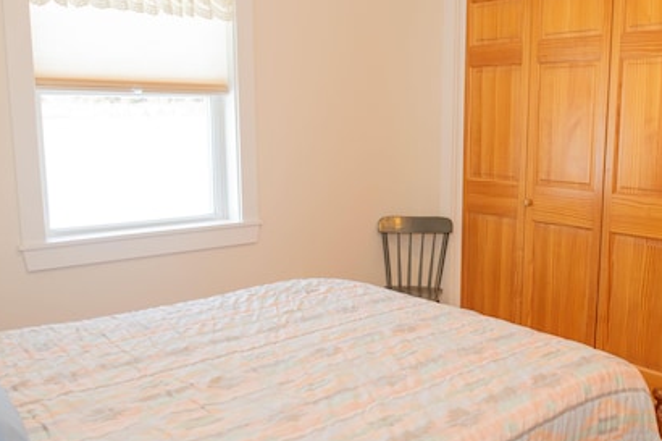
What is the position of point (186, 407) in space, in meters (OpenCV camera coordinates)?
(-0.34, 0.44, 1.67)

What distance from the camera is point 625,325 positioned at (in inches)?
124

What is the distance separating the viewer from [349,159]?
384 centimetres

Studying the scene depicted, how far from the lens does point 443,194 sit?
4.00m

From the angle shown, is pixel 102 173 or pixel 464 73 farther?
pixel 464 73

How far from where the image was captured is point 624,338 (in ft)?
10.4

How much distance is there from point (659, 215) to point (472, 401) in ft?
5.94

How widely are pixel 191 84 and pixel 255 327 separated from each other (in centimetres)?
148

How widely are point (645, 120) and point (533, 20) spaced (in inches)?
31.6

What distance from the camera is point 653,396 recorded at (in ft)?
6.57

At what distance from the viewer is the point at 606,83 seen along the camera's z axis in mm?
3150

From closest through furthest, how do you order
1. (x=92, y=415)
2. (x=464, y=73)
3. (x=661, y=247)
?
(x=92, y=415), (x=661, y=247), (x=464, y=73)

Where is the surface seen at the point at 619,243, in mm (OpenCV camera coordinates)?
(1361, 106, 3147)

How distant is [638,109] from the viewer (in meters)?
3.04

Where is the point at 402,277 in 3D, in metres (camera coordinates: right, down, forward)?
(0.43, 0.34, 4.14)

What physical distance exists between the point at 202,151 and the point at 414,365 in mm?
1943

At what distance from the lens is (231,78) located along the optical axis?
11.2ft

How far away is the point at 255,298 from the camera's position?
8.48ft

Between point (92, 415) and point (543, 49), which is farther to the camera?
point (543, 49)

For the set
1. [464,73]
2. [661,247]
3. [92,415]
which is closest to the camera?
[92,415]

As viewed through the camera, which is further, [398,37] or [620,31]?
[398,37]

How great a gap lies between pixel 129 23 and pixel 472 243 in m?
2.08

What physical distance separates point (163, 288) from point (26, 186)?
29.2 inches
